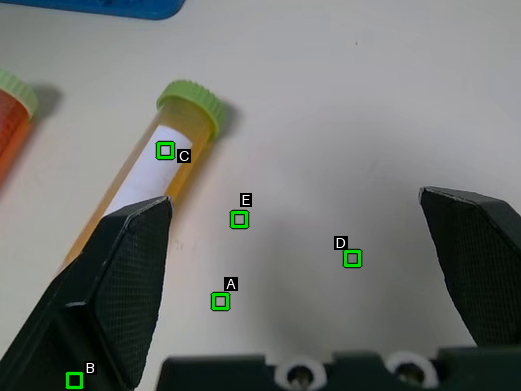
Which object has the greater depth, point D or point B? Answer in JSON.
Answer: {"estimate": "point D"}
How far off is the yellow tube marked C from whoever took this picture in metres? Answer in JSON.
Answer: {"estimate_m": 0.176}
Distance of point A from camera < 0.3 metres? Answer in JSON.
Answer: {"estimate": true}
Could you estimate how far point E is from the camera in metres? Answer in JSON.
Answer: {"estimate_m": 0.180}
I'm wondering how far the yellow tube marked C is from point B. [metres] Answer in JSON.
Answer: {"estimate_m": 0.127}
